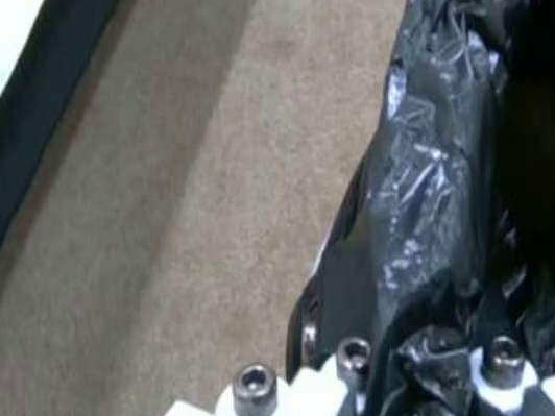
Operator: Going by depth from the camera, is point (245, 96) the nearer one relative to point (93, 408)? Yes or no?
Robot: No
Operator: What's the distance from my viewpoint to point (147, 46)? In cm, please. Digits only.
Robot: 65.8
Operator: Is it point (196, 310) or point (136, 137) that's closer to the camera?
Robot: point (196, 310)
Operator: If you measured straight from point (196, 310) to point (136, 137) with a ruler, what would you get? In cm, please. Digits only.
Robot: 17.8
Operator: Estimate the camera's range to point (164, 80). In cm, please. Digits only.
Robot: 63.9
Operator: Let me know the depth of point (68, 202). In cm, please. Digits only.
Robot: 58.6
